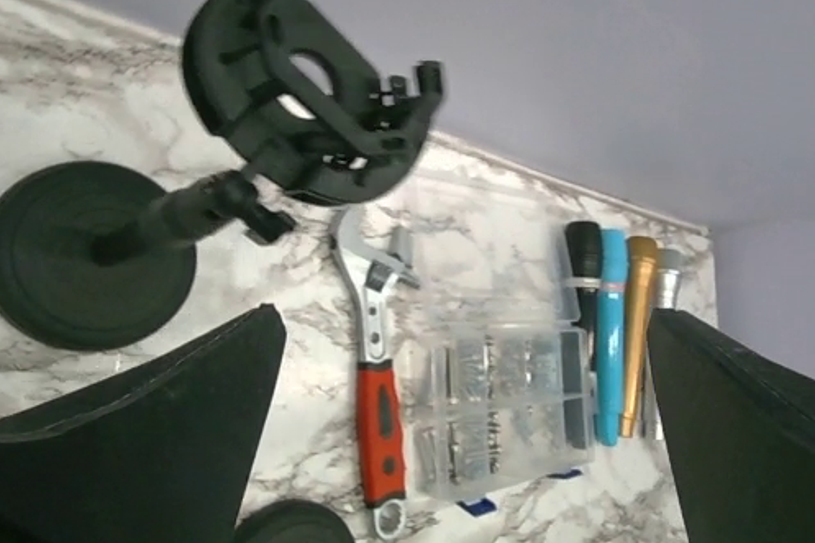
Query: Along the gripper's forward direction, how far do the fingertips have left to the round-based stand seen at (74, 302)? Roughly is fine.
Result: 0.12 meters
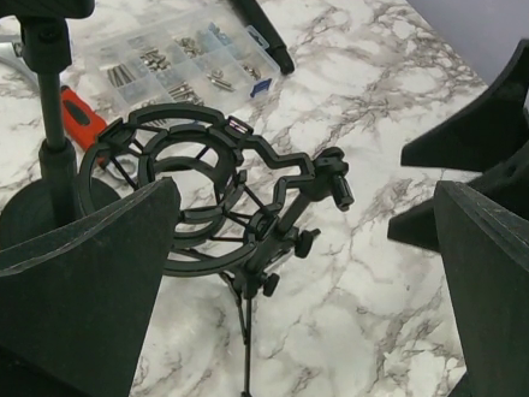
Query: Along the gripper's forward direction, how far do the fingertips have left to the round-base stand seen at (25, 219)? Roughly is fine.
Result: 0.13 meters
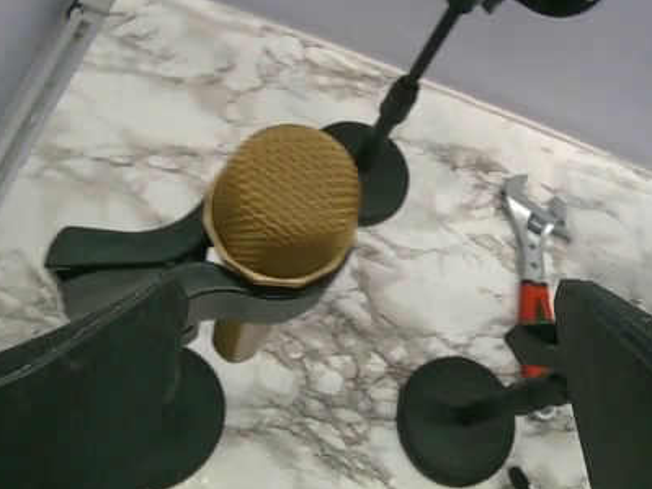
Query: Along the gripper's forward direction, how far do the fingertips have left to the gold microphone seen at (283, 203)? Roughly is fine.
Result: 0.04 meters
